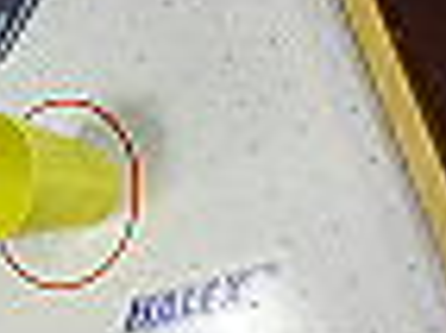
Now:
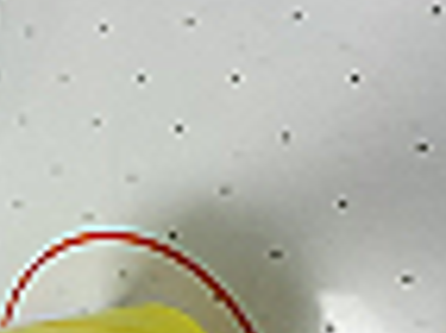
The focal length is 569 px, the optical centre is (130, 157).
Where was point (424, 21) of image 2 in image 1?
[266, 44]
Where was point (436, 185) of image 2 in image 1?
[241, 123]
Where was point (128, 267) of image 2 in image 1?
[89, 124]
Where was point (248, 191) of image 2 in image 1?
[161, 101]
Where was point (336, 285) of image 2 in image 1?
[182, 159]
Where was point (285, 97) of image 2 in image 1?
[195, 59]
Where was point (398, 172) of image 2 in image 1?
[228, 112]
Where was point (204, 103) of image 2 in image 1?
[157, 49]
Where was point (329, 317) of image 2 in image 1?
[174, 173]
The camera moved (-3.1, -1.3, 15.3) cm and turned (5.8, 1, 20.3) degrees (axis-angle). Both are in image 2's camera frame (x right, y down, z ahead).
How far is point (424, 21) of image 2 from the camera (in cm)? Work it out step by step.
Same point in image 1: (266, 44)
Lens distortion: small
Corrected for the turn = (266, 44) rotated by (-5.8, -1, -20.3) degrees = (217, 65)
Shift in x = 217 - 424 = -207 px
Pixels from centre = 217 - 130 = 87 px
Depth = (focal length × move right - pixels from centre × move ahead) / shift = (569 × (-3.1) - 87 × 15.3) / (-207) = (-1763.9 - 1331.1) / (-207) = -3095 / (-207) = 15.0 cm
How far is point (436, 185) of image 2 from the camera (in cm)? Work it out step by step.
Same point in image 1: (241, 123)
Lens distortion: small
Corrected for the turn = (241, 123) rotated by (-5.8, -1, -20.3) degrees = (222, 145)
Shift in x = 222 - 436 = -214 px
Pixels from centre = 222 - 130 = 92 px
Depth = (focal length × move right - pixels from centre × move ahead) / shift = (569 × (-3.1) - 92 × 15.3) / (-214) = (-1763.9 - 1407.6) / (-214) = -3171.5 / (-214) = 14.8 cm
